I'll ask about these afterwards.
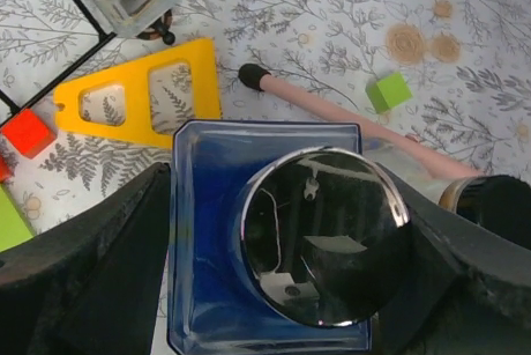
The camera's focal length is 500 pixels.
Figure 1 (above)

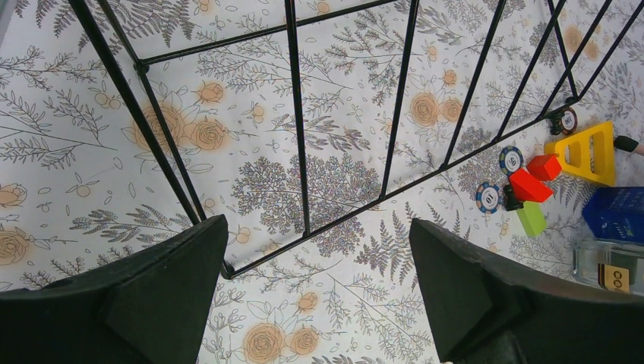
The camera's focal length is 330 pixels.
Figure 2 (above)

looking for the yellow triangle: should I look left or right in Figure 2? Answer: right
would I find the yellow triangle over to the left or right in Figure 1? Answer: left
